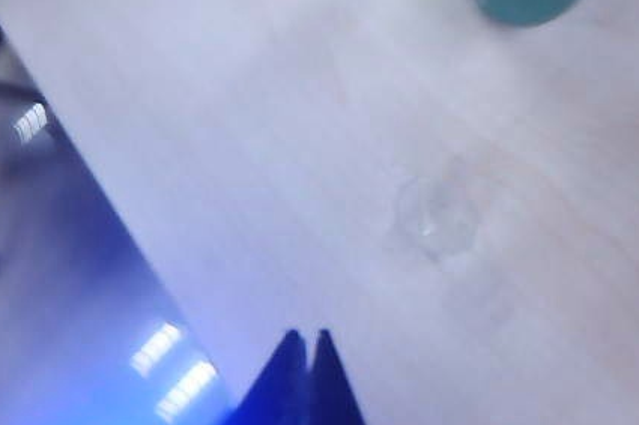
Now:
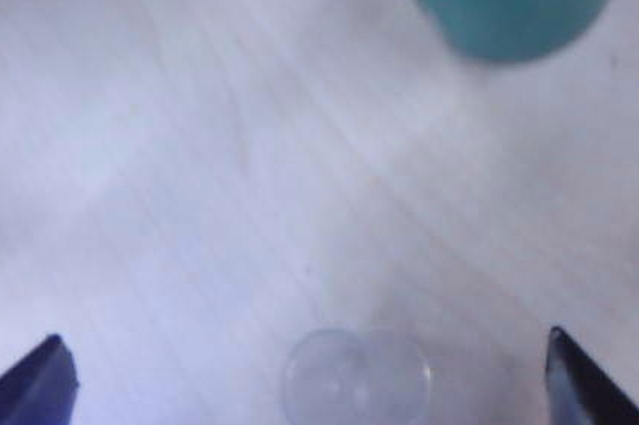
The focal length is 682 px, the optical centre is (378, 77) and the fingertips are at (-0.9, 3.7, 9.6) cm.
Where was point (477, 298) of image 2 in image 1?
[509, 170]
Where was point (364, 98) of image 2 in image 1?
[425, 48]
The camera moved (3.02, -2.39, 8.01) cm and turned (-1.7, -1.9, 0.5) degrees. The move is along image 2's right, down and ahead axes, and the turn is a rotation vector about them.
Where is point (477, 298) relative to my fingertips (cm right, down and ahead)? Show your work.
Match in image 1: (509, 170)
Lens distortion: small
Without the rotation = (509, 170) rotated by (1.7, 1.9, -0.5) degrees = (533, 149)
Disparity in y = 149 − 298 = -149 px
Pixels from centre = 149 − 77 = 72 px
Depth = (focal length × move down − pixels from centre × move ahead) ÷ disparity = (682 × (-2.39) − 72 × 8.01) ÷ (-149) = (-1629.98 − 576.72) ÷ (-149) = -2206.7 ÷ (-149) = 14.8 cm
Right of the camera = (x − centre x) × depth ÷ focal length = (477 − 378) × 14.8 ÷ 682 = 2.1 cm
Down from the camera = (y − centre y) × depth ÷ focal length = (298 − 77) × 14.8 ÷ 682 = 4.8 cm
Offset = (right, down, depth) − fingertips = (2.1, 4.8, 14.8) − (-0.9, 3.7, 9.6) = (3.0, 1.1, 5.2) cm
Between the fingers? no
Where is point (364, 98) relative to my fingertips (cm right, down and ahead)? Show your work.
Match in image 1: (425, 48)
Lens distortion: small
Without the rotation = (425, 48) rotated by (1.7, 1.9, -0.5) degrees = (448, 27)
Disparity in x = 448 − 364 = 84 px
Pixels from centre = 448 − 378 = 70 px
Depth = (focal length × move right − pixels from centre × move ahead) ÷ disparity = (682 × 3.02 − 70 × 8.01) ÷ 84 = (2059.64 − 560.7) ÷ 84 = 1498.94 ÷ 84 = 17.8 cm
Right of the camera = (x − centre x) × depth ÷ focal length = (364 − 378) × 17.8 ÷ 682 = -0.4 cm
Down from the camera = (y − centre y) × depth ÷ focal length = (98 − 77) × 17.8 ÷ 682 = 0.5 cm
Offset = (right, down, depth) − fingertips = (-0.4, 0.5, 17.8) − (-0.9, 3.7, 9.6) = (0.5, -3.2, 8.2) cm
Between the fingers? no
